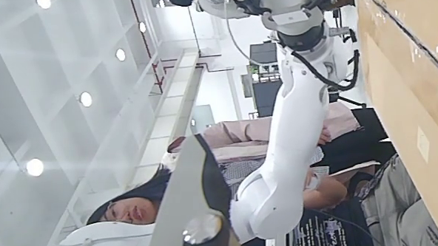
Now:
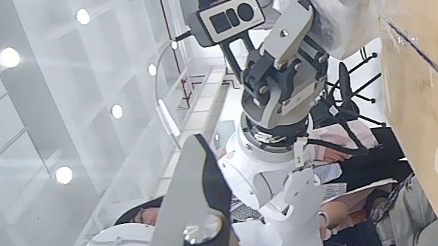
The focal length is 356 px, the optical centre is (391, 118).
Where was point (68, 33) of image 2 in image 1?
[29, 19]
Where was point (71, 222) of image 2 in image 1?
[46, 216]
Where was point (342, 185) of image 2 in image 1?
[324, 168]
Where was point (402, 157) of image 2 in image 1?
[384, 138]
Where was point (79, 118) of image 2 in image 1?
[46, 108]
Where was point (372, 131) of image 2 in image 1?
[353, 112]
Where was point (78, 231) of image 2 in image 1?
[54, 224]
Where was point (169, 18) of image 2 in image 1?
out of view
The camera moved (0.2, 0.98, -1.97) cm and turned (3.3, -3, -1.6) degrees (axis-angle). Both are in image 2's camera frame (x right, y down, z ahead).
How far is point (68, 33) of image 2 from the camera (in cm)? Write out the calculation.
Match in image 1: (29, 19)
Lens distortion: too large to triangulate
Estimated depth ≈ 436.1 cm
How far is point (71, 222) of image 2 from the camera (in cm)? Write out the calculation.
Match in image 1: (46, 216)
Lens distortion: too large to triangulate
Estimated depth ≈ 410.4 cm
